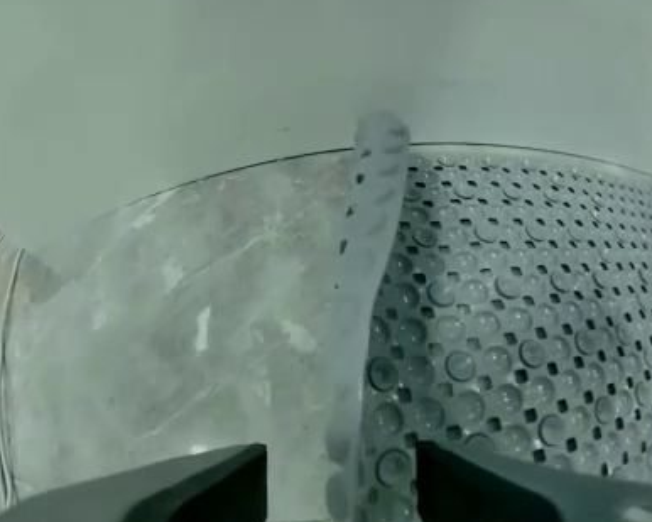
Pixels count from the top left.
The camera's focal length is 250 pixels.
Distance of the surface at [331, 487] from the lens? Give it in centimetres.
about 10.7 cm
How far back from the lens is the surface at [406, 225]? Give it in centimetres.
about 19.5 cm
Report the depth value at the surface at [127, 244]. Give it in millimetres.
about 259 mm
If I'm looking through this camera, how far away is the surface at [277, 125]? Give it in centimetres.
about 26.8 cm
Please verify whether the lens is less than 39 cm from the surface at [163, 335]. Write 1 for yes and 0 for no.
1
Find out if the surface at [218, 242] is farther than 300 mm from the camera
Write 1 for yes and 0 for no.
0
